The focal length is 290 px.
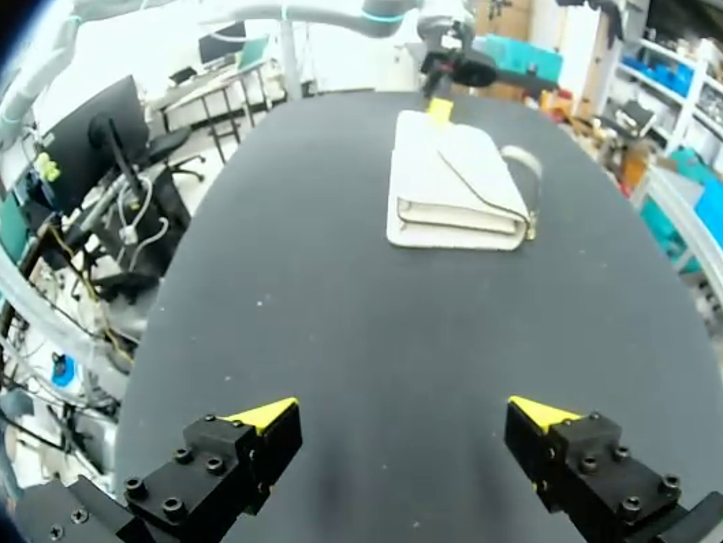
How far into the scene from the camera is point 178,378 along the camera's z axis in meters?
0.209

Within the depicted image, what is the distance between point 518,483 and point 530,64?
4.947 ft

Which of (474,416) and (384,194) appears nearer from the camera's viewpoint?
(474,416)

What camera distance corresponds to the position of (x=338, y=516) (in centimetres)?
13.8

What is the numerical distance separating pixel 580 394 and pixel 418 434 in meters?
0.137

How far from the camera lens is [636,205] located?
574mm

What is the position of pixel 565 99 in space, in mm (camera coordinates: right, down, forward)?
(2160, -2030, 2230)

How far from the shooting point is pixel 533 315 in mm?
219

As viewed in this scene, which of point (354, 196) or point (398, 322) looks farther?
point (354, 196)

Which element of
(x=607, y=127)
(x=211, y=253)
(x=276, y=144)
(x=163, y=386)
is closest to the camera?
(x=163, y=386)

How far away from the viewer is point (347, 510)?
0.141 m

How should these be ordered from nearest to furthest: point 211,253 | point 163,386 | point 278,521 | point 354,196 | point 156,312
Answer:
point 278,521
point 163,386
point 156,312
point 211,253
point 354,196

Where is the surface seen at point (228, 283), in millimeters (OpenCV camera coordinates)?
(-134, 10, 271)

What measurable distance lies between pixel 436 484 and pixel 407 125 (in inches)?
14.55

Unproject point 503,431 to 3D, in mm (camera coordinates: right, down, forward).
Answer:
(97, 112, 162)

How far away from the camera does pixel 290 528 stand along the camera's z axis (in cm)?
13.2

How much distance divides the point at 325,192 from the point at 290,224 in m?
0.067

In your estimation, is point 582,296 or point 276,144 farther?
point 276,144

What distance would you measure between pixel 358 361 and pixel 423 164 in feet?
0.633

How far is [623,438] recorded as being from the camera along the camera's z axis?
132 millimetres

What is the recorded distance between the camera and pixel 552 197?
0.327m

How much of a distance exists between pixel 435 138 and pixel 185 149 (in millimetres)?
3266

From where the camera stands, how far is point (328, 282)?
10.25 inches
